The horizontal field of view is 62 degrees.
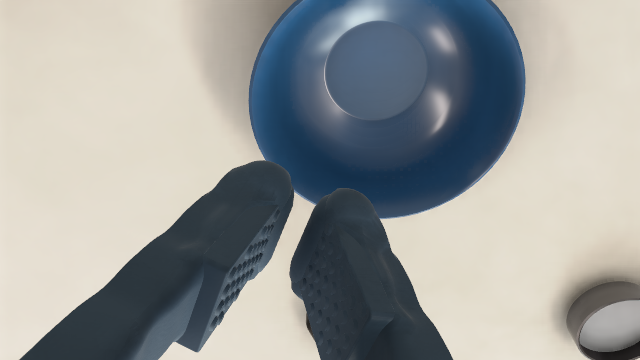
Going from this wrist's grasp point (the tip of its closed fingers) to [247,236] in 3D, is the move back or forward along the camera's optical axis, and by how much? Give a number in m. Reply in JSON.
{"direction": "back", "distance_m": 0.032}

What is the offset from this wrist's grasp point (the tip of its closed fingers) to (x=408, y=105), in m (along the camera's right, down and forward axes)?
(0.053, -0.050, 0.144)

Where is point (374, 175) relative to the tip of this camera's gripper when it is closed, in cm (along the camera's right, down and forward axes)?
(3.6, -1.3, 14.6)

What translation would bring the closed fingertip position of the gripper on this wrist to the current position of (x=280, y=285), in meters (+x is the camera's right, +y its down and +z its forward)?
(-0.019, 0.058, 0.209)

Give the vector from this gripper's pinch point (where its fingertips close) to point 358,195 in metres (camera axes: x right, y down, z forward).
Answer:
(0.016, -0.007, -0.011)

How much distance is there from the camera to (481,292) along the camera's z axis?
1.136 feet

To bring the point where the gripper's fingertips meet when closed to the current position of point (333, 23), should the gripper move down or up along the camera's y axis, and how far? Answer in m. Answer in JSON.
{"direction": "up", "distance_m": 0.085}

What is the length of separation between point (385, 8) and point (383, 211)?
0.097 m

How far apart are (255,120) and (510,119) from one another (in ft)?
0.373

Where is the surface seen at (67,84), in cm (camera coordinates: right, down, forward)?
(-13.4, -5.1, 28.3)

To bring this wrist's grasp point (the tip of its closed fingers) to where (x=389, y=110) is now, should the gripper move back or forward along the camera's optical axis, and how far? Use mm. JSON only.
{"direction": "forward", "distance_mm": 145}

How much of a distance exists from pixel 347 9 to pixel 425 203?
0.328 feet

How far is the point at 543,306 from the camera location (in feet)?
1.153

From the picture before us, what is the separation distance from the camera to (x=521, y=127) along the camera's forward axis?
0.293 m

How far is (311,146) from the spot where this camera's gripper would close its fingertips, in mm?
144

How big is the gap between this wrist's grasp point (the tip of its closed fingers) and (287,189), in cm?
1.8

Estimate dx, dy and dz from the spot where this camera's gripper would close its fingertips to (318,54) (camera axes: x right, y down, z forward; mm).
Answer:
(6, -72, 126)

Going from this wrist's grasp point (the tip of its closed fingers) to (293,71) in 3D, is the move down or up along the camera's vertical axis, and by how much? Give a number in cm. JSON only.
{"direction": "up", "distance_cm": 6.4}

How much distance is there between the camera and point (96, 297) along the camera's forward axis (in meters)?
0.079

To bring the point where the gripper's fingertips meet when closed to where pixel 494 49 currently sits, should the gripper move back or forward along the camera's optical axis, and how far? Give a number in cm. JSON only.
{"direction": "forward", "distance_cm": 10.0}
